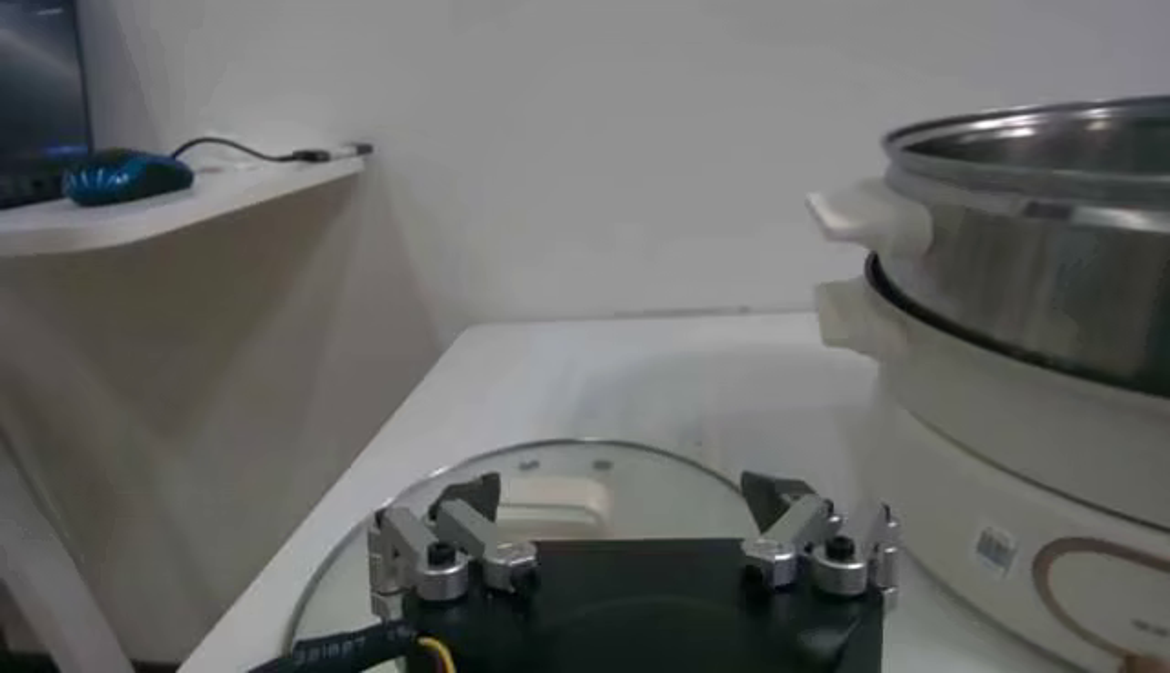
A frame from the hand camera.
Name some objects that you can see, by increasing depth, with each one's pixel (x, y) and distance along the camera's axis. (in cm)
stainless steel steamer pot: [1039, 235]; 21.7 cm
white electric cooker: [1039, 496]; 25.0 cm
white wall shelf: [63, 225]; 38.4 cm
blue computer mouse: [112, 176]; 44.7 cm

